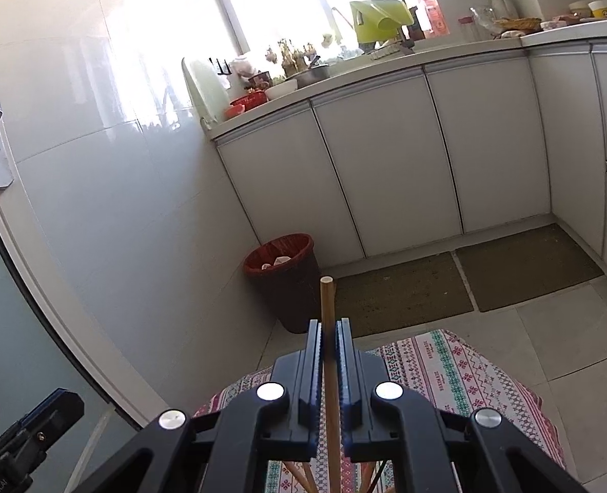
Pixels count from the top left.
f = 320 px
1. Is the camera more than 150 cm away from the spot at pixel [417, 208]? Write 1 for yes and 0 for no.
0
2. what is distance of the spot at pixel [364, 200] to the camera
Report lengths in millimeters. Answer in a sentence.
The camera is separated from the spot at pixel [364, 200] by 1149 mm.
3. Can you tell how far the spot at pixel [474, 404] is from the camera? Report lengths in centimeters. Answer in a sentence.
The spot at pixel [474, 404] sits 38.6 cm from the camera.
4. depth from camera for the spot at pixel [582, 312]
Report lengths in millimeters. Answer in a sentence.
Relative to the camera, the spot at pixel [582, 312] sits at a depth of 643 mm.
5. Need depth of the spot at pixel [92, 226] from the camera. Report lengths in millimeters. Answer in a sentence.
The spot at pixel [92, 226] has a depth from the camera of 590 mm.
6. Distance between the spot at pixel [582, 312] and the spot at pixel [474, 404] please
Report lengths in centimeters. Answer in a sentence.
The distance from the spot at pixel [582, 312] to the spot at pixel [474, 404] is 61.7 cm.
